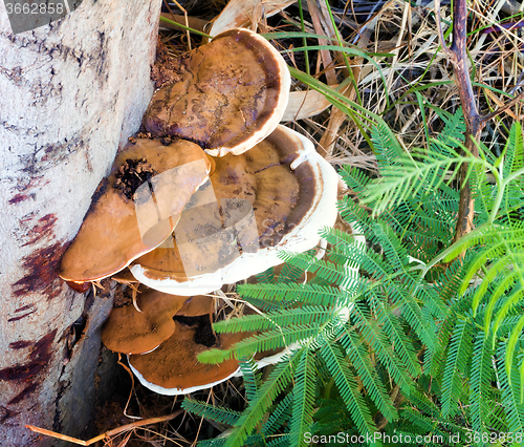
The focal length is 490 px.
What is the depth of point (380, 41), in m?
0.648
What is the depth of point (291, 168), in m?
0.504
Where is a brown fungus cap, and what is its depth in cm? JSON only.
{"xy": [273, 216], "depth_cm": 47.8}
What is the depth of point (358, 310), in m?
0.387
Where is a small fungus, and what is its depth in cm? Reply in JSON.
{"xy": [135, 208], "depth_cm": 39.4}
